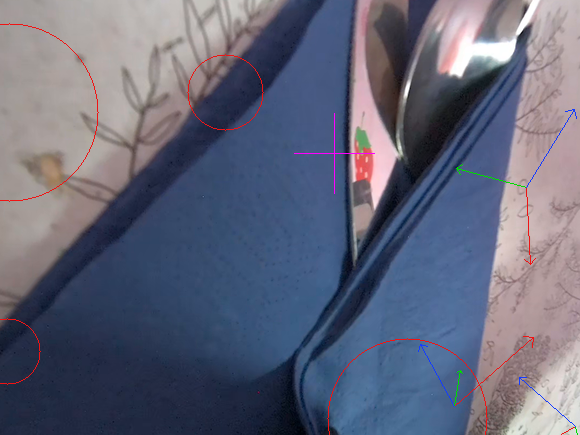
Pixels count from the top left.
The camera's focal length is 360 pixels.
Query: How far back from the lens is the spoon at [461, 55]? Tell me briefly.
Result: Somewhere near 3.2 in.
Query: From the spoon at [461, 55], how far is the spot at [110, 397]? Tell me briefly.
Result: Around 3.8 in.
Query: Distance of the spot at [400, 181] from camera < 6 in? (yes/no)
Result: Yes
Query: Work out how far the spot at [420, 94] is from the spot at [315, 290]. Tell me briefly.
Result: About 1.9 in.
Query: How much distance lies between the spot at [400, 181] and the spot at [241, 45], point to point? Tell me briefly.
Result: 1.9 in or so.
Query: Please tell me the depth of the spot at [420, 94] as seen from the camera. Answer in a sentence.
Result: That's 3.2 in.
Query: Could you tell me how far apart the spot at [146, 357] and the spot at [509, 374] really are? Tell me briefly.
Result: Roughly 6.8 in in a straight line.
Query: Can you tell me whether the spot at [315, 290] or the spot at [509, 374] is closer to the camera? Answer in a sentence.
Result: That's the spot at [315, 290].
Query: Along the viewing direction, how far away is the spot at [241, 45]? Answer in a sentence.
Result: Its depth is about 2.7 in.
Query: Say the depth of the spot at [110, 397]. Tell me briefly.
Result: 2.6 in, roughly.
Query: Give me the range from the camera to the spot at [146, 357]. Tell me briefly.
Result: Roughly 2.6 in from the viewpoint.
